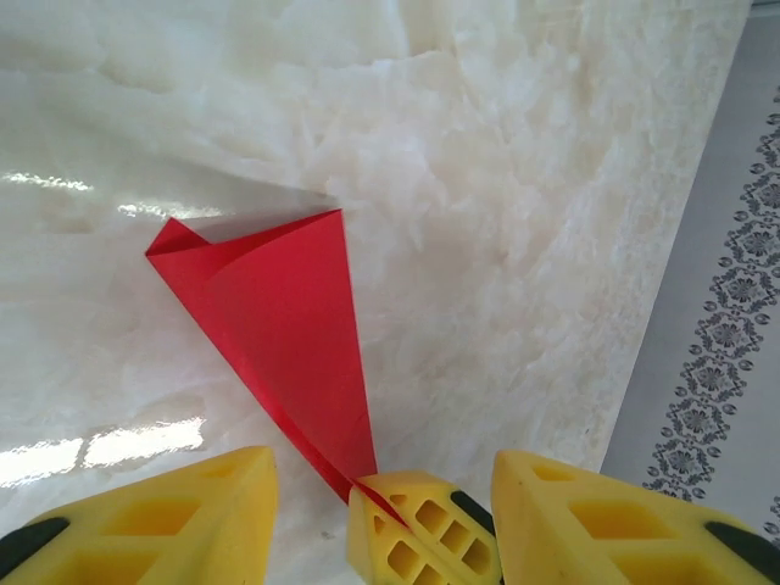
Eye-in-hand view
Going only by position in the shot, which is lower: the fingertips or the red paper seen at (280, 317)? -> The fingertips are lower in the shot.
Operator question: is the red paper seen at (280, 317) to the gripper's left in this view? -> Yes
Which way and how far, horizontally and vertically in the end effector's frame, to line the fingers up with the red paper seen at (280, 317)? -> In gripper coordinates, pointing the fingers straight at the red paper seen at (280, 317) calls for a shift of 4.2 centimeters left and 2.1 centimeters down.
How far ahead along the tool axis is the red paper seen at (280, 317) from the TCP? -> The axial distance from the jaws to the red paper seen at (280, 317) is 10.1 centimeters.
